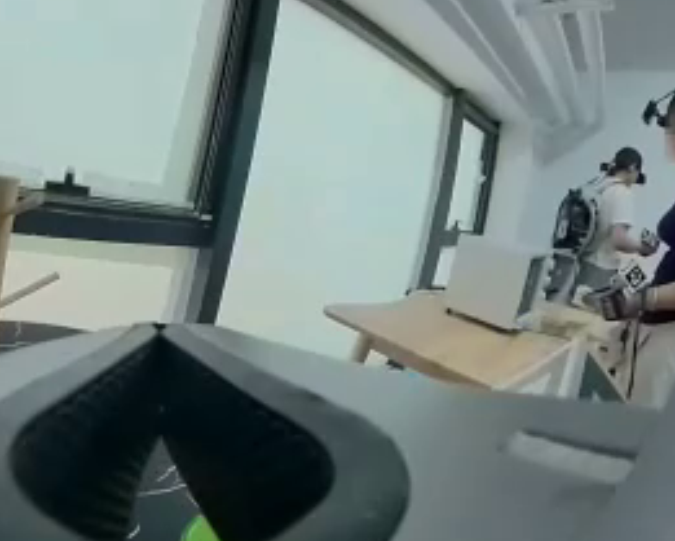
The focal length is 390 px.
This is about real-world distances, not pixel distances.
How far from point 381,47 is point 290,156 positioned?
732mm

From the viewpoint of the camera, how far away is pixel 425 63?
1967 mm

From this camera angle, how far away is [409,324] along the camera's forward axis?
132.1 cm

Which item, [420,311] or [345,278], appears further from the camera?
[345,278]

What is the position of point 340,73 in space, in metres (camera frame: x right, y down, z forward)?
(0.054, -0.763, 1.481)

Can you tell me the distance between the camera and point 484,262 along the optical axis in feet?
4.800

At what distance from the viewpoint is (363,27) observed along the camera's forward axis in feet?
4.806

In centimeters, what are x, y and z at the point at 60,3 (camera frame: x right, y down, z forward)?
(-60.9, -60.9, 59.6)

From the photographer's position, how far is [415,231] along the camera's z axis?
247.0 centimetres

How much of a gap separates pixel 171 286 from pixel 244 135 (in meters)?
0.517

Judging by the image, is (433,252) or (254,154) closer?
(254,154)

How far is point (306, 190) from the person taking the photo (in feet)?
4.957

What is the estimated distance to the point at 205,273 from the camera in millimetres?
1139

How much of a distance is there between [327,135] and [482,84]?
48.83 inches

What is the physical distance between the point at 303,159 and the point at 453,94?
56.78 inches

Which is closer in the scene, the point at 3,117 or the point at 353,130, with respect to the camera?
the point at 3,117

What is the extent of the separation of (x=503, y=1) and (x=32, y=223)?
6.969 ft

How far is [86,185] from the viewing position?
825 mm

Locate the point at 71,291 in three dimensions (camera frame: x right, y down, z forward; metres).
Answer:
(-0.677, 0.099, 0.893)

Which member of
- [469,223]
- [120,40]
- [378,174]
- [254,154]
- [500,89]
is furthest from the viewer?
[469,223]

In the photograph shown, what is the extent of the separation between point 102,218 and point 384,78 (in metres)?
1.454

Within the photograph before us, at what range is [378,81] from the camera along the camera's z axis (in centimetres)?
173.3

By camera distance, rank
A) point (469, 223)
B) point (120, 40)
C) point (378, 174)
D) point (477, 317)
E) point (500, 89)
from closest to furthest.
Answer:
1. point (120, 40)
2. point (477, 317)
3. point (378, 174)
4. point (500, 89)
5. point (469, 223)
